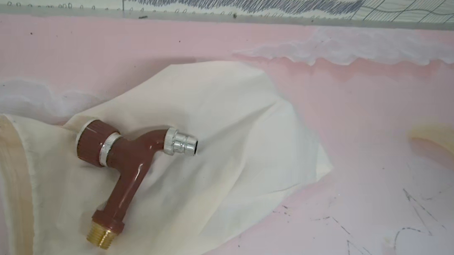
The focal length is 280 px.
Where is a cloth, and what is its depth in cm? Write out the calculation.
Location: (204, 194)
Opposite edges: (9, 239), (322, 148)
Span in the image = √((322 − 9)² + (239 − 148)²) = 326 px
True span ≈ 28.9 cm
Distance = focal length × true span / span in the image = 280 × 28.9 / 326 = 24.8 cm
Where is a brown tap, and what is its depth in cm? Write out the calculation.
Location: (102, 145)
Opposite edges: (80, 132), (138, 186)
Span in the image = √((138 − 80)² + (186 − 132)²) = 79 px
True span ≈ 7.2 cm
Distance = focal length × true span / span in the image = 280 × 7.2 / 79 = 25.5 cm
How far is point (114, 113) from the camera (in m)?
0.28
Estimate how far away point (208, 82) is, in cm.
27.2
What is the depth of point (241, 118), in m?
0.27
